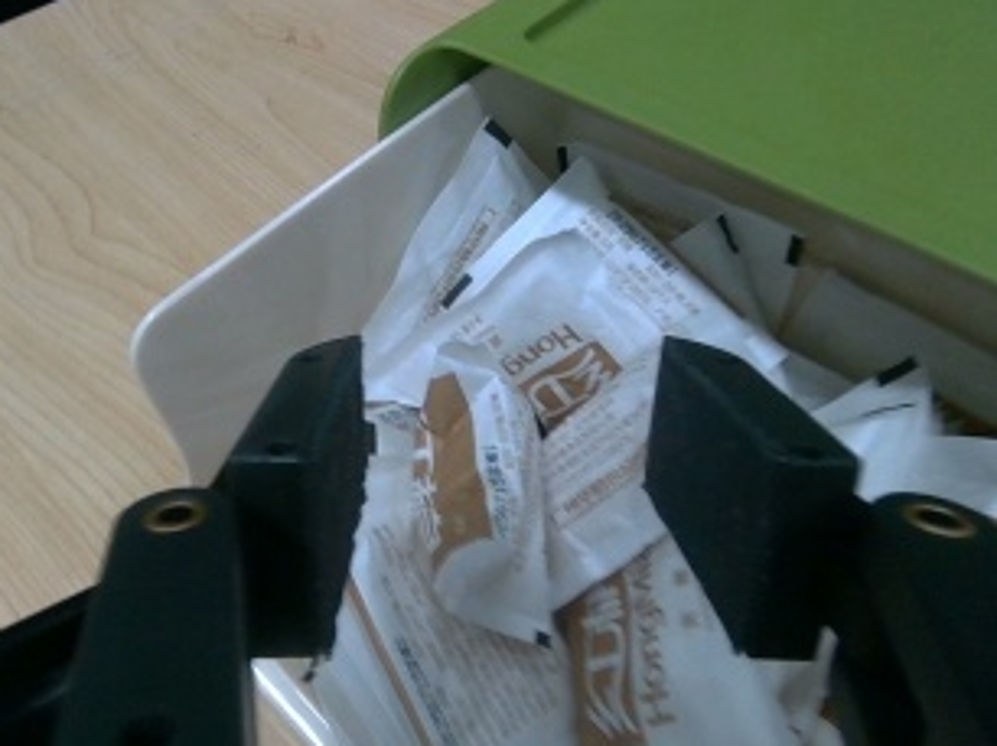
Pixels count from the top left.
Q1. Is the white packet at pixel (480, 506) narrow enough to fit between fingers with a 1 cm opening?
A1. no

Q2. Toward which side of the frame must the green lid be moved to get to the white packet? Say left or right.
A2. left

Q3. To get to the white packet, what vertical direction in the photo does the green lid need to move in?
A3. down

